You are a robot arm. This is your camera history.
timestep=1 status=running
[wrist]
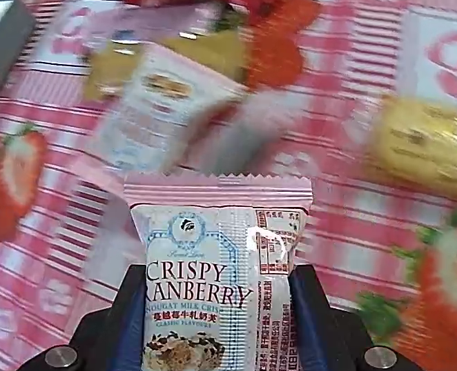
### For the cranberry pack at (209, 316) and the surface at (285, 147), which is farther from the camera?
Farther: the surface at (285, 147)

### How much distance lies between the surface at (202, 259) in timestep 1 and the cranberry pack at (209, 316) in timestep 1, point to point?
Just about 1.5 cm.

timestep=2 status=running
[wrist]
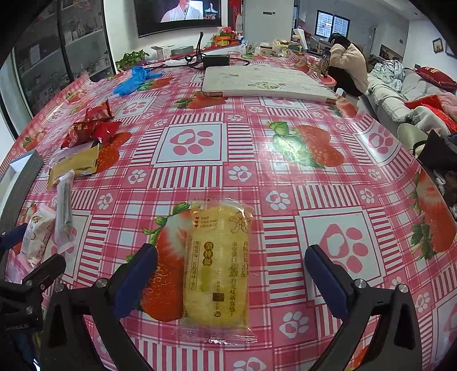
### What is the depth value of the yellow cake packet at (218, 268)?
Somewhere near 9.2 cm.

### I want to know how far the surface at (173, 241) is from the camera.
11.5 cm or so.

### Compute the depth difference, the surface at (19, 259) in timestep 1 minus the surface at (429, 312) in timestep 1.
It's 6.1 cm deeper.

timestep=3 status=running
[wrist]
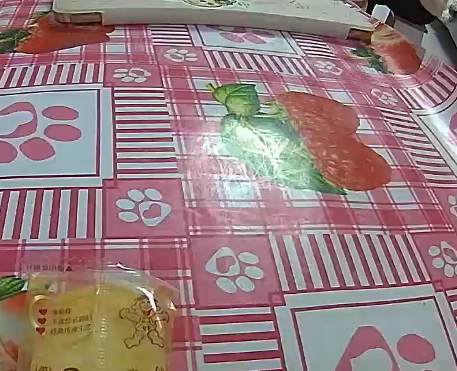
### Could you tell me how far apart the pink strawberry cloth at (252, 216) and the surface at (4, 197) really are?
Just about 9.2 cm.

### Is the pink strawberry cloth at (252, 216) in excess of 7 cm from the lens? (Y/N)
Y

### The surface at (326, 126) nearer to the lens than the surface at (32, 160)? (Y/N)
N

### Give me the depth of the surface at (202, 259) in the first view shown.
Close to 10.8 cm.

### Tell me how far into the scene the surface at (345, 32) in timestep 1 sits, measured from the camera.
20.9 cm.

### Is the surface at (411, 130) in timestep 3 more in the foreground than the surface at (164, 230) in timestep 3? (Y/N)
N

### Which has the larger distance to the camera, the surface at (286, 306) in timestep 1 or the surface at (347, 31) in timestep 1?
The surface at (347, 31) in timestep 1 is deeper.

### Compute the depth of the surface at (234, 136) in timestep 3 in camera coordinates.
18.7 cm, roughly.

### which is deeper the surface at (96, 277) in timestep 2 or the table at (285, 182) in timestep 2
The table at (285, 182) in timestep 2 lies farther out.

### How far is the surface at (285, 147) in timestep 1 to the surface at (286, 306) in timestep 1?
~10.2 cm

